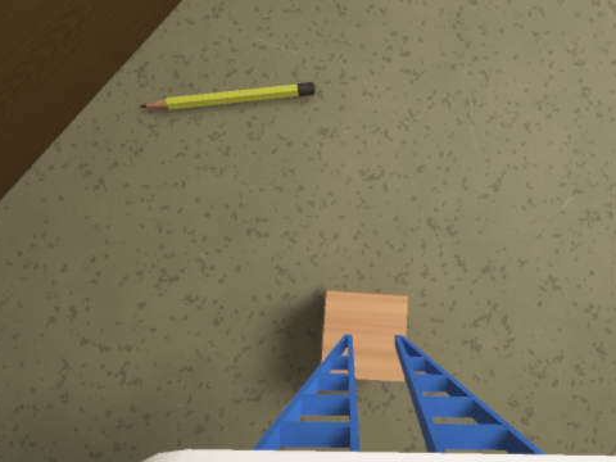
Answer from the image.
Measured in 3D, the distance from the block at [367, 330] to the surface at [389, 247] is eight centimetres.
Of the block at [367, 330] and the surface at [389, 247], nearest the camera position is the block at [367, 330].
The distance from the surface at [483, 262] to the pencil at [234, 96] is twenty-two centimetres.
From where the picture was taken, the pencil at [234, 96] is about twenty-seven centimetres away.
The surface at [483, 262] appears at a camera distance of twenty-six centimetres.
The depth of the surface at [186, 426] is twenty-five centimetres.
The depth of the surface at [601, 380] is twenty-five centimetres.
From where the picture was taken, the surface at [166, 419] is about twenty-five centimetres away.
